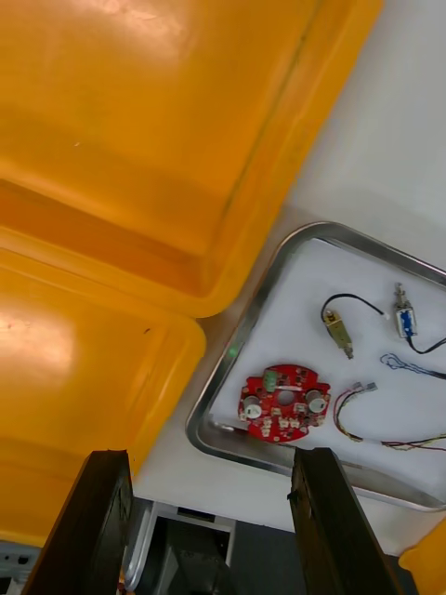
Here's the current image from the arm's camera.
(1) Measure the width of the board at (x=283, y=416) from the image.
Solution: Roughly 8.6cm.
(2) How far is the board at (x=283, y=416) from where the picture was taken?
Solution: Roughly 37.2cm.
